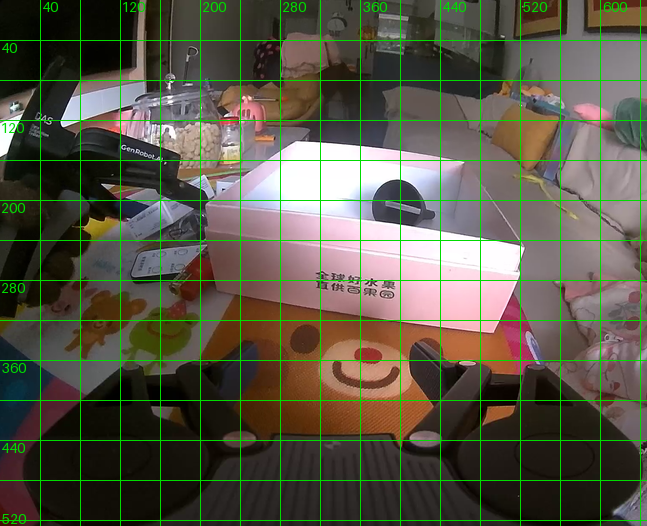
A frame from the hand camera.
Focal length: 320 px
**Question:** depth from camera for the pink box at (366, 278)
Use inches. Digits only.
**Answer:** 7.4

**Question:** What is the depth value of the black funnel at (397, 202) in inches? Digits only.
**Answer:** 11.2

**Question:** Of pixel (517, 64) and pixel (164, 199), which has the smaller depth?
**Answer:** pixel (164, 199)

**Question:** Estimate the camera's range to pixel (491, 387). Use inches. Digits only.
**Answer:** 3.1

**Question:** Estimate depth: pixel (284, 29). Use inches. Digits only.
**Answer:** 167.2

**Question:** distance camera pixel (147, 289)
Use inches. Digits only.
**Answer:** 8.7

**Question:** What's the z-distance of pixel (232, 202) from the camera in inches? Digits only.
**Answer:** 8.6

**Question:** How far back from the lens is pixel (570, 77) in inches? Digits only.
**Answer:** 40.2

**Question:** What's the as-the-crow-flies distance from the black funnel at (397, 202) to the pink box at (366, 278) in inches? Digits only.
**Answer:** 4.8

